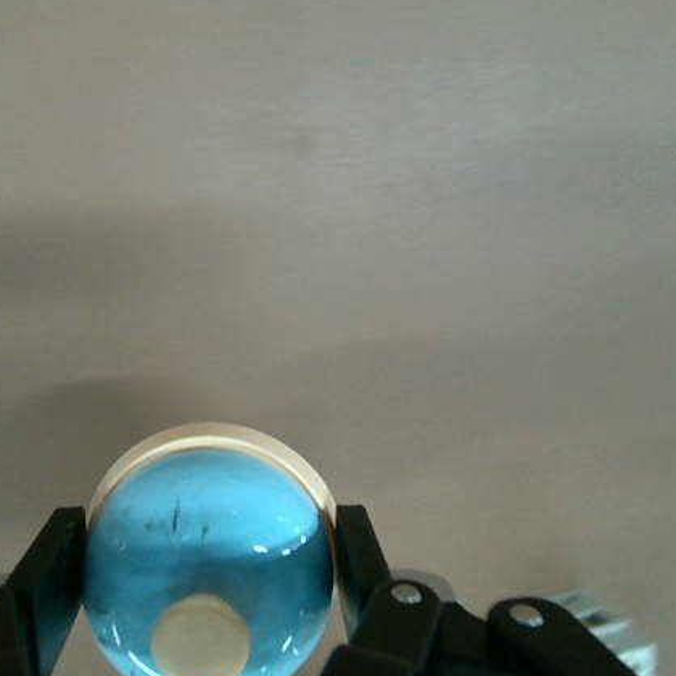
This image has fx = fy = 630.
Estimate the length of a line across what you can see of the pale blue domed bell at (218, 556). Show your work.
True size ~ 5.4 cm
Edge pixels: (86, 553), (331, 559)
Size in pixels = sqrt((331 - 86)**2 + (559 - 553)**2) = 245 px
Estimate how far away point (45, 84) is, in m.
0.225
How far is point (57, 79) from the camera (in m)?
0.225
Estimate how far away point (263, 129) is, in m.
0.236
